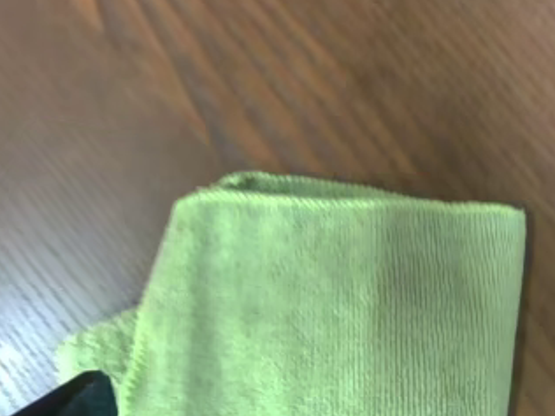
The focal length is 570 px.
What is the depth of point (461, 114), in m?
0.256
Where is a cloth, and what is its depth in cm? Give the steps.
Position in the image: (304, 358)
Edges: (60, 348), (511, 348)
Apparent size = 511 − 60 = 451 px
Actual size ≈ 18.3 cm
Depth = focal length × actual size / apparent size = 570 × 18.3 / 451 = 23.1 cm
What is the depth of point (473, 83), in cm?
25.9
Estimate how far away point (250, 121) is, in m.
0.247
